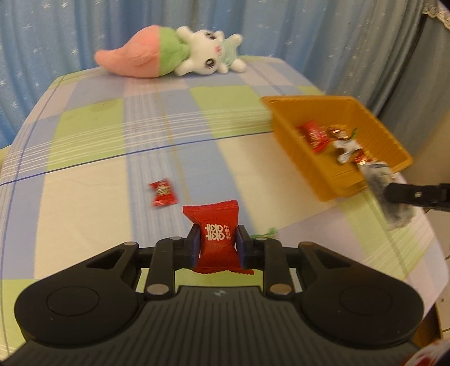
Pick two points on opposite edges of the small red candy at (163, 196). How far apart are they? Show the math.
Real span ≈ 3.4 cm
Opposite edges: (159, 180), (166, 206)
Span in the image = √((166 − 159)² + (206 − 180)²) = 27 px
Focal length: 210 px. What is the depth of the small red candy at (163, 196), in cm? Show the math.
Depth = focal length × real span ÷ span in the image = 210 × 3.4 ÷ 27 = 26.4 cm
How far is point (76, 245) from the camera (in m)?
0.206
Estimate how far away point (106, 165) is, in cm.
28.5
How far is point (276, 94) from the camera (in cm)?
47.5
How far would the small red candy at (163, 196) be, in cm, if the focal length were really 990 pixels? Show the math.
Depth = focal length × real span ÷ span in the image = 990 × 3.4 ÷ 27 = 124.7 cm
